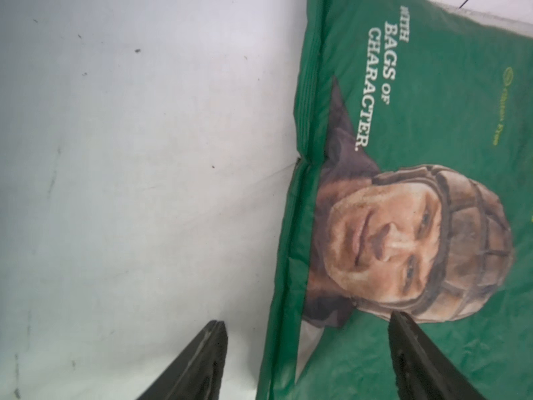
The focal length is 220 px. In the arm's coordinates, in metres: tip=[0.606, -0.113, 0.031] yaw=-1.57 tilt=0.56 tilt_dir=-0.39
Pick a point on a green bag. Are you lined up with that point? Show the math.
Green bag: at (444, 217)
Spot straight below the gripper: (291, 327)
Gap right in the picture ≈ 0.074 m
Gap up in the picture ≈ 0.043 m
Picture right, in the arm's axes = (cos(yaw), sin(yaw)) = (cos(-1.57), sin(-1.57)) = (0.001, -1.000)
Picture up, in the arm's axes = (-sin(yaw), cos(yaw)) = (1.000, 0.001)
Move = gap right × picture right + gap up × picture up = 0.074 × (0.001, -1.000) + 0.043 × (1.000, 0.001) = (0.043, -0.074) m
Goal = tip + move = (0.606, -0.113) + (0.043, -0.074) = (0.649, -0.187) m
Distance to move = √(0.043² + (-0.074)²) = 0.086 m
Lined up (within 0.02 m)? 0.086 ≥ 0.02, so no
